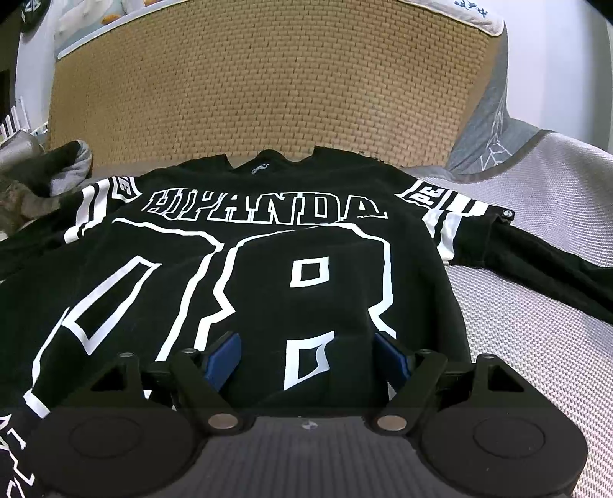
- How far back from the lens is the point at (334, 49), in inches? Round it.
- Approx. 16 inches.
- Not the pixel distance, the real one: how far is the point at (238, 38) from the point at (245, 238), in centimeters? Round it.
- Approx. 43 centimeters.
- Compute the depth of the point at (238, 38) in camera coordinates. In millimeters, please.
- Approx. 392 millimeters.
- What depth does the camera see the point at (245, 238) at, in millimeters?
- Approx. 270 millimeters.
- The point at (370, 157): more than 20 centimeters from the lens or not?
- Yes.
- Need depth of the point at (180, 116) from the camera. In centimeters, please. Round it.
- Approx. 46 centimeters.
